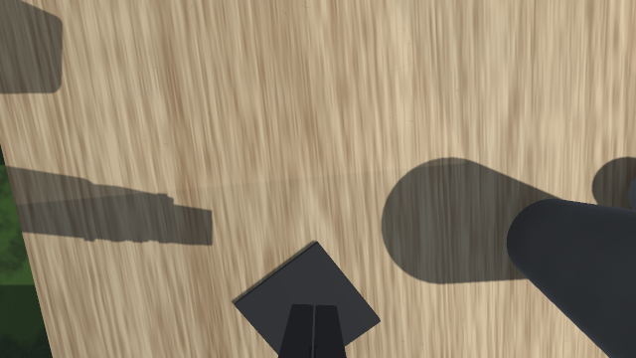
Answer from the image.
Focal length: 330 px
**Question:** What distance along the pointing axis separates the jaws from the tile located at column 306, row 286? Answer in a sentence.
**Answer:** The approach depth from the fingertips to the tile located at column 306, row 286 is about 9.0 centimeters.

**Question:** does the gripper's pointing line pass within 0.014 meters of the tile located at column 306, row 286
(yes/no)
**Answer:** No.

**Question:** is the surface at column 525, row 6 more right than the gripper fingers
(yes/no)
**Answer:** Yes.

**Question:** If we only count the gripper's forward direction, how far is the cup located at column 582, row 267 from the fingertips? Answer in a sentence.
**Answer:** Depth-wise, along the approach, the cup located at column 582, row 267 lies in front of the fingers by 3.0 centimeters.

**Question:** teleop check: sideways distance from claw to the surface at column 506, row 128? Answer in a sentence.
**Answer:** To line the gripper up with the surface at column 506, row 128, it needs to move 11.6 centimeters to the right.

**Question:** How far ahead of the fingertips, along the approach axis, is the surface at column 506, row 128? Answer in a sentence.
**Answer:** The approach depth from the fingertips to the surface at column 506, row 128 is about 9.6 centimeters.

